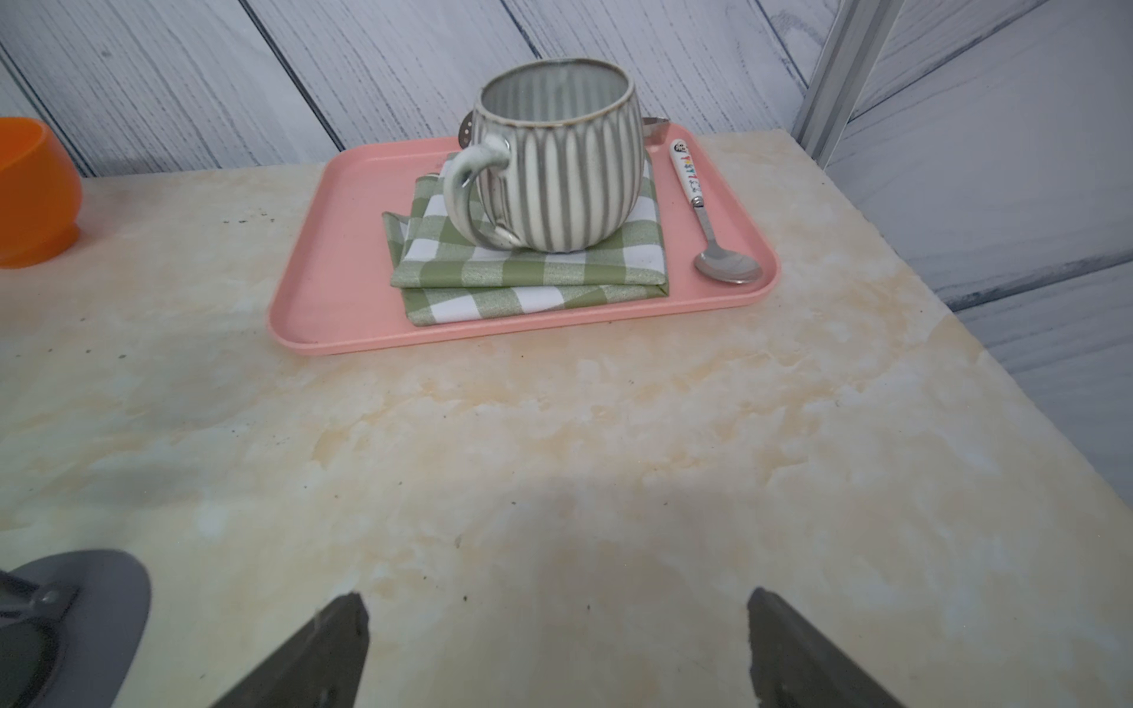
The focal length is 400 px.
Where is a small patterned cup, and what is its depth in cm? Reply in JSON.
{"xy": [552, 158], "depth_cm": 19.2}
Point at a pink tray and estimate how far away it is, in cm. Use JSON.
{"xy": [336, 311], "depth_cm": 24.5}
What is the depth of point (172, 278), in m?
0.270
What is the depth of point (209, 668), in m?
0.146
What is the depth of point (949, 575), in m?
0.165
